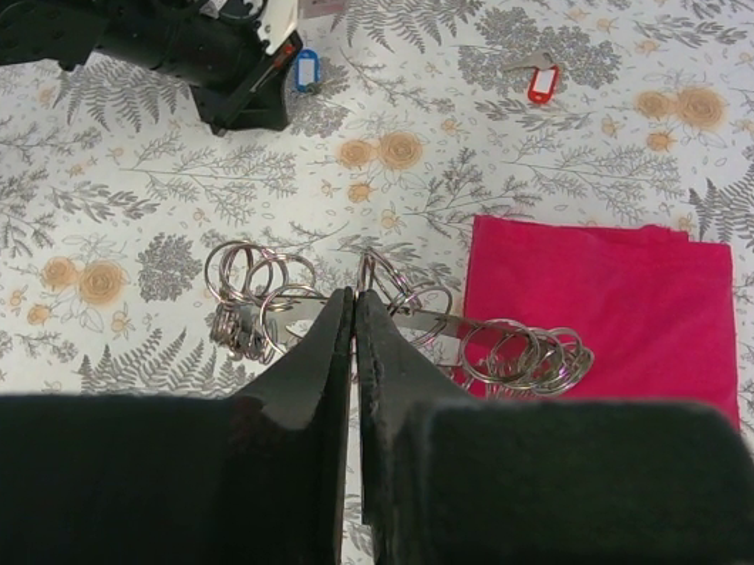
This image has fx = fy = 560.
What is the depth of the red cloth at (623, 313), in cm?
42.2
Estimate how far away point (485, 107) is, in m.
0.524
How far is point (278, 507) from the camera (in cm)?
4.3
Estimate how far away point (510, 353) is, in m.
0.423
